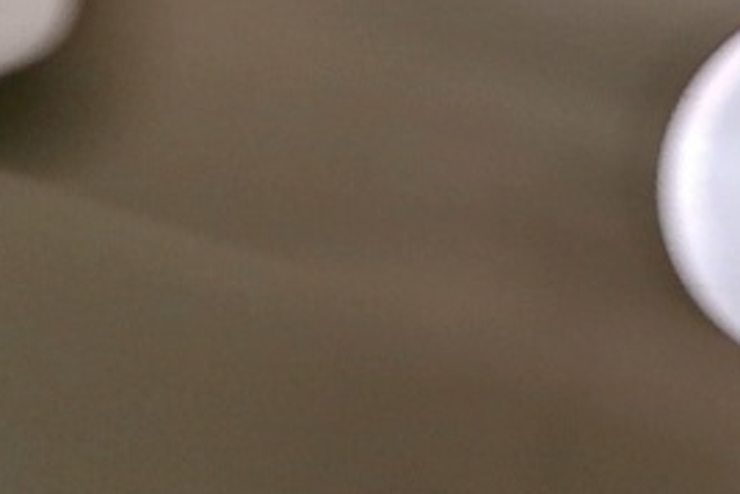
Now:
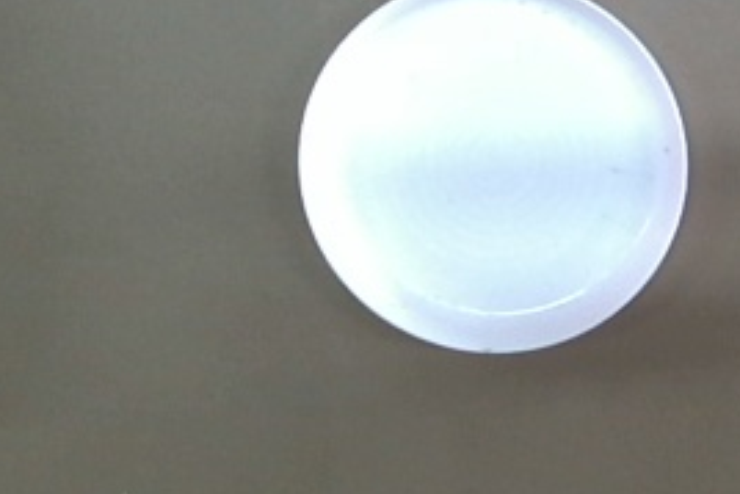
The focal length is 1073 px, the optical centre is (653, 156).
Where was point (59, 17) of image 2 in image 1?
out of view
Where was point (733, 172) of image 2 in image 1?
out of view
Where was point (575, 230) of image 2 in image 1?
out of view
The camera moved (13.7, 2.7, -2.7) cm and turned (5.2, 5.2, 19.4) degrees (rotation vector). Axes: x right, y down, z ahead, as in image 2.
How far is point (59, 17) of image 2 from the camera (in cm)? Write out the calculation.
Same point in image 1: out of view, so can't triangulate
Depth by eye ≈ 50.4 cm
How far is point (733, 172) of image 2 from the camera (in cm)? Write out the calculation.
Same point in image 1: out of view, so can't triangulate
Depth by eye ≈ 53.6 cm
